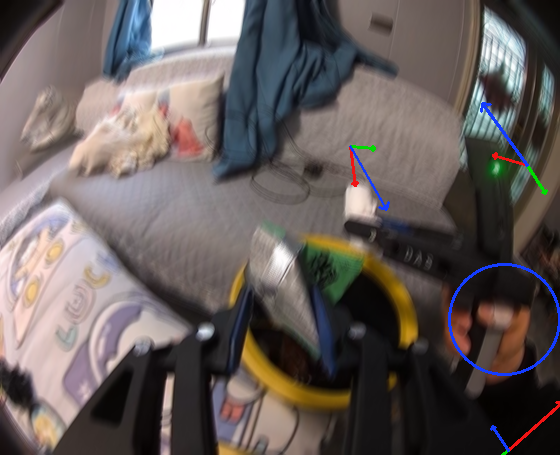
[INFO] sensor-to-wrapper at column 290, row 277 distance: 10.7 centimeters
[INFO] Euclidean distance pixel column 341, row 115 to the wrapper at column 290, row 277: 82.9 centimeters
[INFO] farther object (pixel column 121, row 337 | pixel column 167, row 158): pixel column 167, row 158
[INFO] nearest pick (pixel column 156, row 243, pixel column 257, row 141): pixel column 156, row 243
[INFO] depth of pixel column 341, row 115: 72.4 centimeters
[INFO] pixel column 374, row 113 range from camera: 69.1 centimeters
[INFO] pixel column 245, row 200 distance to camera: 59.5 centimeters
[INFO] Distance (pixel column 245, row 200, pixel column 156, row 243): 27.1 centimeters
